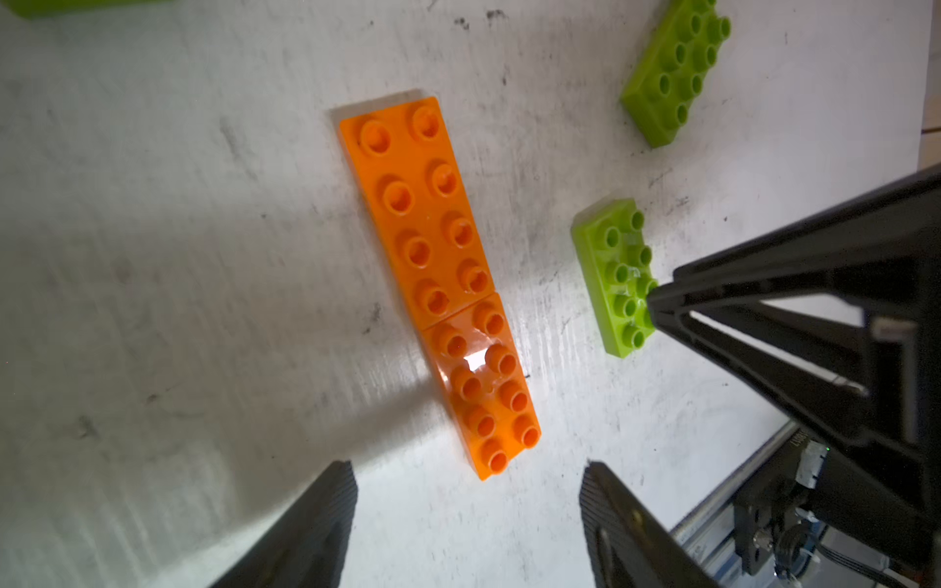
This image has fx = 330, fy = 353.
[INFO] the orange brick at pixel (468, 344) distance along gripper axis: 0.03 m
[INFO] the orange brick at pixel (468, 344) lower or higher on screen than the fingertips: higher
